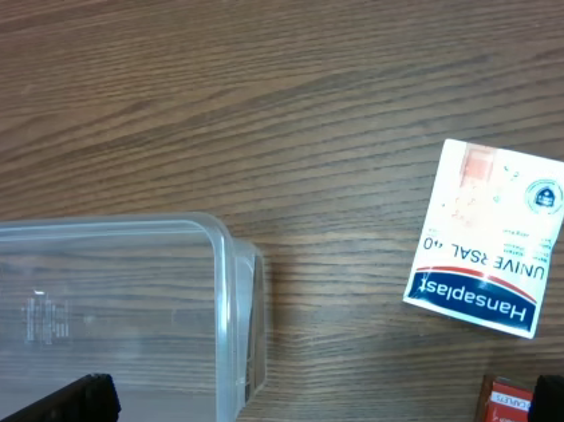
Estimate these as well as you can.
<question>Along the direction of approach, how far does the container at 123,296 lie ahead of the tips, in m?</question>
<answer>0.226 m.</answer>
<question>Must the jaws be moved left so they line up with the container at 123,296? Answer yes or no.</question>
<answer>Yes.</answer>
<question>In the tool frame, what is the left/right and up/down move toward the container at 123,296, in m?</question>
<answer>Left: 0.158 m, down: 0.116 m.</answer>
